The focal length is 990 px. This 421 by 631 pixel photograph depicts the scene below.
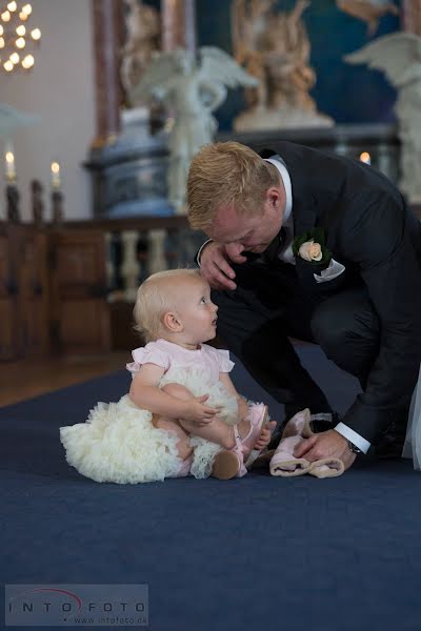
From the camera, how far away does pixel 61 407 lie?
408 centimetres

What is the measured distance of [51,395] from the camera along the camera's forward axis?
4.53 m

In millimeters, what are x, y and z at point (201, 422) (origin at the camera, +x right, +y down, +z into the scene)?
(-21, 255, 2354)

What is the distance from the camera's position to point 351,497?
85.3 inches

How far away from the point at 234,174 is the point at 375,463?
2.91ft

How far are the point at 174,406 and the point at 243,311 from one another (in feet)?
1.80

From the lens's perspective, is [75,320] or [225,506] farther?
[75,320]

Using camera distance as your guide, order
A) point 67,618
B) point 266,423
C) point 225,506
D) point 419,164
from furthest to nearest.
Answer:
point 419,164 → point 266,423 → point 225,506 → point 67,618

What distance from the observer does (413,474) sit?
2.44 metres

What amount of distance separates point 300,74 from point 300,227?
8.75 metres

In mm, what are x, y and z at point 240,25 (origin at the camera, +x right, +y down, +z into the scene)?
(335, -3240, 11016)

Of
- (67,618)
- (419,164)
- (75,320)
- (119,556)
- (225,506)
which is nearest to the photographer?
(67,618)

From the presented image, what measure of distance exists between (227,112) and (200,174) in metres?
9.19

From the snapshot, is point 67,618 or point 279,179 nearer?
point 67,618

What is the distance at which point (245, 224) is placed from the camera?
2.29 meters

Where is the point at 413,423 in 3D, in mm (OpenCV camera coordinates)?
(514, 274, 2500)

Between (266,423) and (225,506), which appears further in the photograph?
(266,423)

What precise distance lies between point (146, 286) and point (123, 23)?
8798 millimetres

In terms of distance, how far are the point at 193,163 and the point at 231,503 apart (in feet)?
2.57

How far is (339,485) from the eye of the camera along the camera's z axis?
2.30 meters

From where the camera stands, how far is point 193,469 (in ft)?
8.09

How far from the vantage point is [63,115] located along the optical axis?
35.7ft

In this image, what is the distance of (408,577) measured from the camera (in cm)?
159
